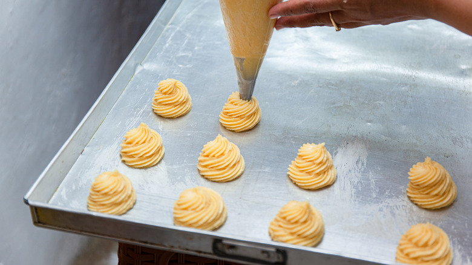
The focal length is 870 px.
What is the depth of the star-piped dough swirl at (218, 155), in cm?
82.4
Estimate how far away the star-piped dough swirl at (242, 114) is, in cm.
87.2
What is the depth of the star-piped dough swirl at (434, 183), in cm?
79.6
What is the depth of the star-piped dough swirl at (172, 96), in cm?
88.9
